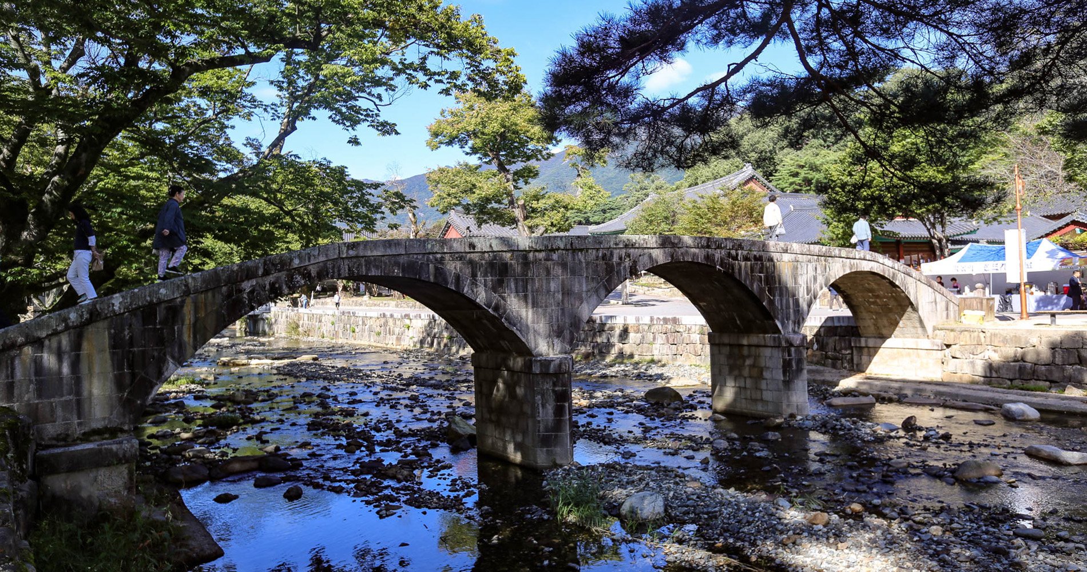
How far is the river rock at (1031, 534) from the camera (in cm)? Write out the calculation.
Edges: (1013, 532), (1045, 535)
Physical size ≈ 37.5 cm
Apparent size = √((1045 - 1013)² + (535 - 532)²) = 32 px
Focal length ≈ 730 px
Distance = focal length × physical size / apparent size = 730 × 37.5 / 32 = 855.5 cm
